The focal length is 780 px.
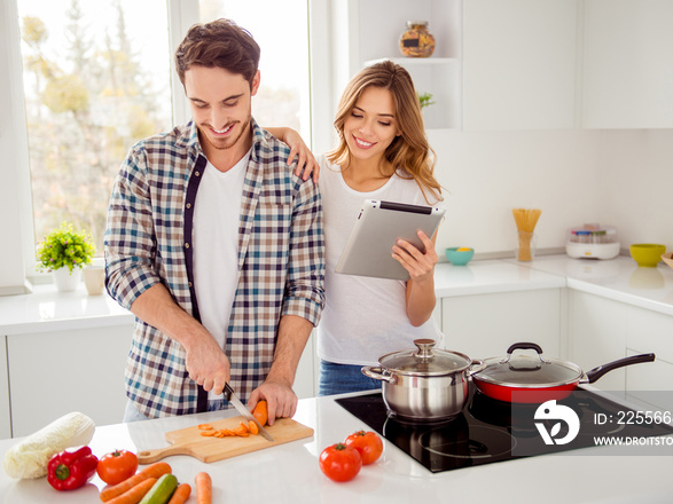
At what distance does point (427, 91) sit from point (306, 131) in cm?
57

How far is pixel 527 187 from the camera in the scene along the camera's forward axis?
3726mm

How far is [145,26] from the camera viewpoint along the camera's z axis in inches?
129

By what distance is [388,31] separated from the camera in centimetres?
341

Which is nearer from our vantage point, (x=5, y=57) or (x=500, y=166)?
(x=5, y=57)

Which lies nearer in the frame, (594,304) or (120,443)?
(120,443)

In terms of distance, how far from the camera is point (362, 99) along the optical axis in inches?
79.2

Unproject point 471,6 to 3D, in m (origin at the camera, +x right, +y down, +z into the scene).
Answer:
(0.56, -1.01, 3.19)

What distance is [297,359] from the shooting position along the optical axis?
1750 mm

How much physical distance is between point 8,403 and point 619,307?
7.22ft

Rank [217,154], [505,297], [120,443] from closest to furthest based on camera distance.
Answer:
1. [120,443]
2. [217,154]
3. [505,297]

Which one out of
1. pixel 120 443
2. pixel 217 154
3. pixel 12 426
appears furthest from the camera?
pixel 12 426

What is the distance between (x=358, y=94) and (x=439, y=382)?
2.75 feet

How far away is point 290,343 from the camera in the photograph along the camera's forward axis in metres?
1.75

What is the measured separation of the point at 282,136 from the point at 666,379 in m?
1.62

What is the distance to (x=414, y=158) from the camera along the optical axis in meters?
2.07

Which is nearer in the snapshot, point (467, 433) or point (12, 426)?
point (467, 433)

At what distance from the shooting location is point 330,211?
2.05 m

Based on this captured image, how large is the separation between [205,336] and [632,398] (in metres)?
1.89

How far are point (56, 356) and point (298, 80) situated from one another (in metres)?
1.65

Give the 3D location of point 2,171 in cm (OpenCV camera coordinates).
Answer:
(-128, -31, 296)

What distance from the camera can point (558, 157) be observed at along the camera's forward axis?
3.76 meters

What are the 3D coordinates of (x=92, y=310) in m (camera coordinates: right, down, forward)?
(-0.87, 0.21, 2.74)
